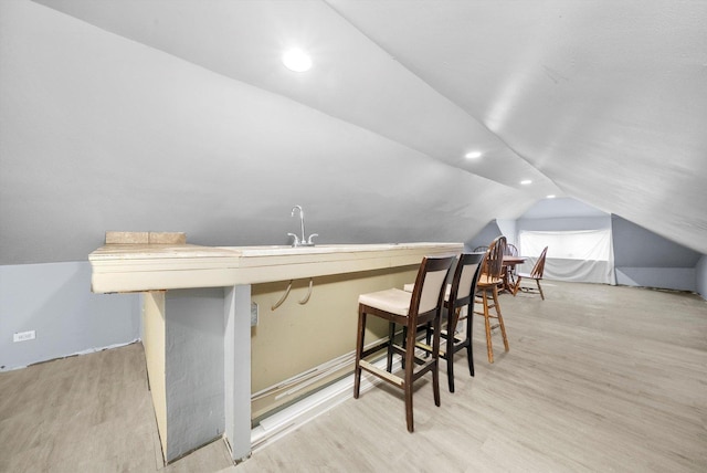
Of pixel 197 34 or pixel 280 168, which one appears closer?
pixel 197 34

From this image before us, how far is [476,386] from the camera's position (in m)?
2.07

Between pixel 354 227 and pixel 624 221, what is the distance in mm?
6998

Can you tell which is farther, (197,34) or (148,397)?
(148,397)

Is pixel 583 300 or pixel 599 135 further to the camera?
pixel 583 300

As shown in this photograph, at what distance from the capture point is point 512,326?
3445 millimetres

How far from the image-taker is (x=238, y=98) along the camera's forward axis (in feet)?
6.36

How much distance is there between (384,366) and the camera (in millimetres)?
2289

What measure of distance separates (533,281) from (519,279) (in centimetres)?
227

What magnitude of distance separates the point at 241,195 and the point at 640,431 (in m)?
3.51

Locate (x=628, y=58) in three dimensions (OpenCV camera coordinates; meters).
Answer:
(0.85, -0.55, 0.82)

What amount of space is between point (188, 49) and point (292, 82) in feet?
1.97

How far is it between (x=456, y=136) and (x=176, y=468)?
127 inches

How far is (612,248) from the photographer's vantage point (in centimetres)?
655

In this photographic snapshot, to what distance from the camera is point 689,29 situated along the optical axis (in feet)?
2.11

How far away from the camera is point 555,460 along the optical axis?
140cm

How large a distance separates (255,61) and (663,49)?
175 cm

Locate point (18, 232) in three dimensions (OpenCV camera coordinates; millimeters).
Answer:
(-2756, -32, 2178)

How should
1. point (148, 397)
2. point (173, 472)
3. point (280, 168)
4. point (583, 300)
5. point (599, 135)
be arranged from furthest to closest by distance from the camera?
point (583, 300) > point (280, 168) > point (148, 397) > point (599, 135) > point (173, 472)

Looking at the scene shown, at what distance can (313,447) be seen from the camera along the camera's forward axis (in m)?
1.46

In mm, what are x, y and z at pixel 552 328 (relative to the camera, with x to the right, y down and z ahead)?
(2559, 1184, 3400)

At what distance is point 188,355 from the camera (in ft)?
4.37

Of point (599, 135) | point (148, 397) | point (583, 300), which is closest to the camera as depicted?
point (599, 135)
